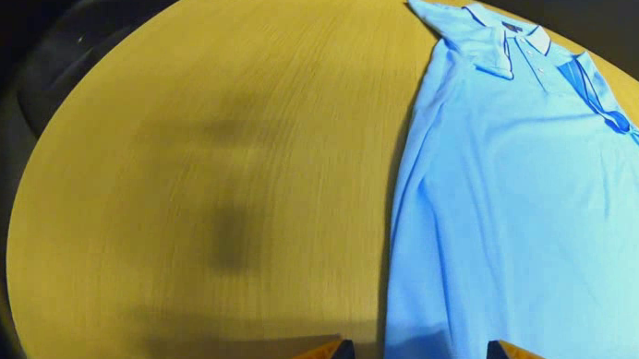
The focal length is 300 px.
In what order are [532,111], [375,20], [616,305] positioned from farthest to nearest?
[375,20] → [532,111] → [616,305]

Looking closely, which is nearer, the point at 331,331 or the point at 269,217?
the point at 331,331

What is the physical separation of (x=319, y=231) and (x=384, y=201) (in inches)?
1.72

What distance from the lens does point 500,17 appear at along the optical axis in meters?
0.381

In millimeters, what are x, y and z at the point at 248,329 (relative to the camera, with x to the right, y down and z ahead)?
(-43, 82, 133)

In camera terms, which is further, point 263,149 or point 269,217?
point 263,149

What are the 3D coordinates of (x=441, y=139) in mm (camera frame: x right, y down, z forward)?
(83, -33, 196)

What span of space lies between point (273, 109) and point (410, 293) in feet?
0.549

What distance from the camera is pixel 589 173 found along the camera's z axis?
192 millimetres

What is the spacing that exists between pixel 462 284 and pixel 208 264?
0.143 metres

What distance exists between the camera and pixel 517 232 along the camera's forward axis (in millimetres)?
159

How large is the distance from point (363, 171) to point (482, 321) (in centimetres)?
12.5

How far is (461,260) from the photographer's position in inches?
5.82

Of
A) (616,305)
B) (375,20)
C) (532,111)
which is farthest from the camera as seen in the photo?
(375,20)

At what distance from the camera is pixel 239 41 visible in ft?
0.905

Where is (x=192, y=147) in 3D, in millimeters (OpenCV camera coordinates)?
(-93, -28, 196)

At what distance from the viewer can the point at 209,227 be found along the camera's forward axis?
16.4 centimetres

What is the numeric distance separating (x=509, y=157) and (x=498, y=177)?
0.028m

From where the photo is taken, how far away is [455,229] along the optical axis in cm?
15.8

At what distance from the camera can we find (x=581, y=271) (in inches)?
5.54

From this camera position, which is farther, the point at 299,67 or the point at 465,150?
the point at 299,67

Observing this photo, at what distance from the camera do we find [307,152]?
0.192 m

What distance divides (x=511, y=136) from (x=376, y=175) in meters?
0.127
